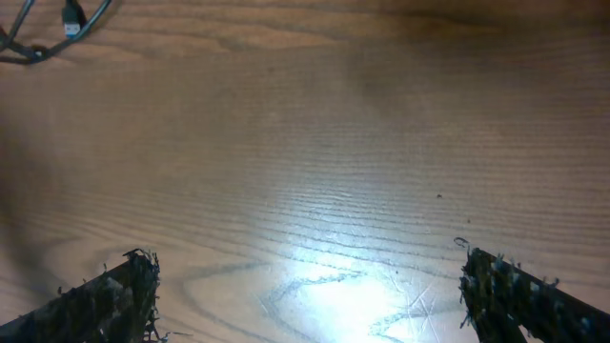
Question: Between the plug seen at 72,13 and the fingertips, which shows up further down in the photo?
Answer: the fingertips

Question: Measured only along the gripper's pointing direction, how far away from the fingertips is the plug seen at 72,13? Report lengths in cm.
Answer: 25.6

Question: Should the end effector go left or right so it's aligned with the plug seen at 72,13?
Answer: left

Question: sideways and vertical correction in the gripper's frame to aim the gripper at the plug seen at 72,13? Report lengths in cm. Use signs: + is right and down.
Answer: (-22.2, -8.6)

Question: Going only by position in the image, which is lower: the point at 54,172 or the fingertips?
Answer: the fingertips

